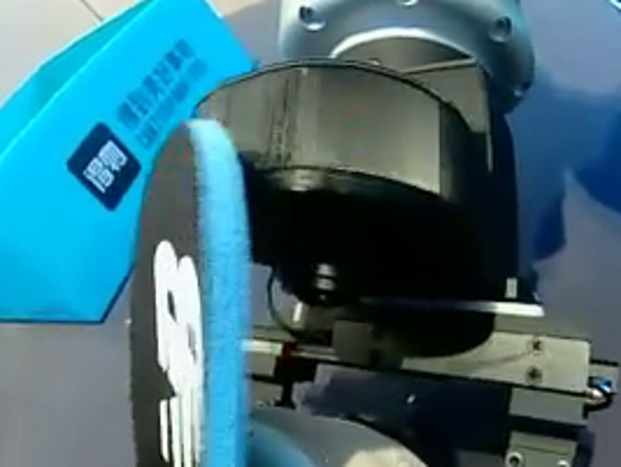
Which object, the spot at pixel x=587, y=226 or the spot at pixel x=464, y=461, has more distance to the camera? Reply in plain English. That's the spot at pixel x=587, y=226.
Which object, the spot at pixel x=547, y=219 or the spot at pixel x=287, y=328, has more distance to the camera? Reply in plain English. That's the spot at pixel x=547, y=219.
Which object, the spot at pixel x=545, y=119 or the spot at pixel x=410, y=103, has more distance to the camera? Reply in plain English. That's the spot at pixel x=545, y=119.
